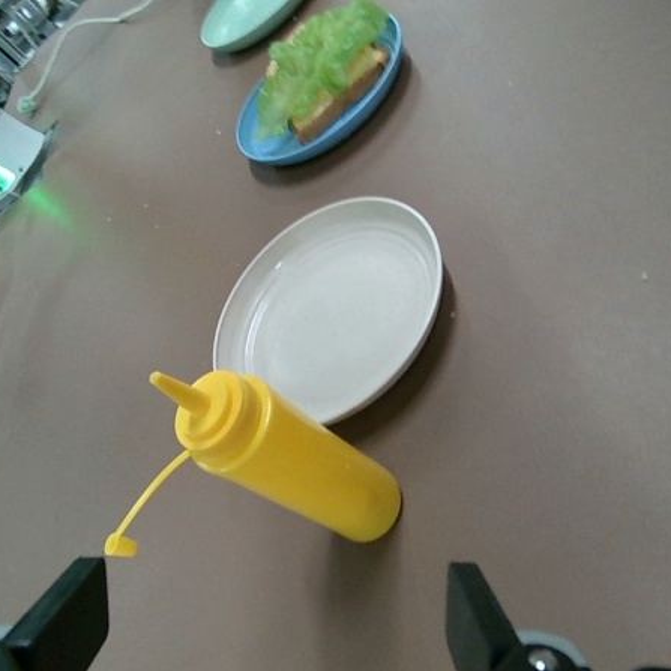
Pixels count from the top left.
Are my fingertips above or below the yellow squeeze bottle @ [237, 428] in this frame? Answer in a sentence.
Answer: The fingertips appear below the yellow squeeze bottle @ [237, 428] in the frame.
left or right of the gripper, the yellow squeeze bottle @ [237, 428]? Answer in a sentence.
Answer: To line up with the yellow squeeze bottle @ [237, 428], the gripper must shift left.
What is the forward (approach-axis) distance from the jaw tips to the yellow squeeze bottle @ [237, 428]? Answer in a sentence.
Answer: Looking down the gripper's axis, the fingertips are behind the yellow squeeze bottle @ [237, 428] by 7.4 centimeters.
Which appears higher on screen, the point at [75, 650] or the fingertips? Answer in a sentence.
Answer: In the picture, the fingertips appear higher than the point at [75, 650].
